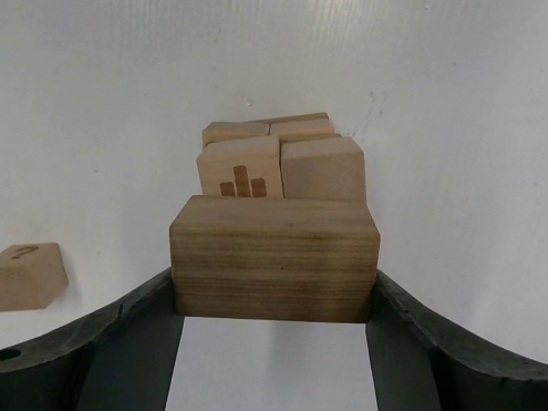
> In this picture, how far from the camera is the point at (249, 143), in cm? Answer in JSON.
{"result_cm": 17.1}
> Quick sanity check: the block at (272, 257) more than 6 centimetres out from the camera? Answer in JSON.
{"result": true}
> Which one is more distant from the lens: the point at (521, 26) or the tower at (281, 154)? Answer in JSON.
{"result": "point at (521, 26)"}
